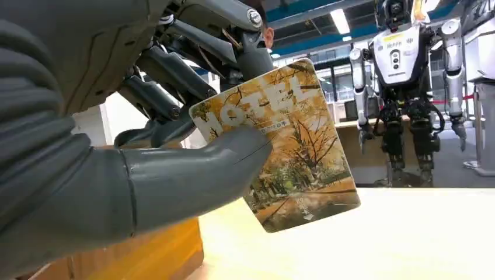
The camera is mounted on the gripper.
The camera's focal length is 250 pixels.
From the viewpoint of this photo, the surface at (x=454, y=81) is 1.35 m away.
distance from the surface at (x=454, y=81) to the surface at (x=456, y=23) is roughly 0.29 m
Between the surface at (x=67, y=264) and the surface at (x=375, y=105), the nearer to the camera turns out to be the surface at (x=67, y=264).
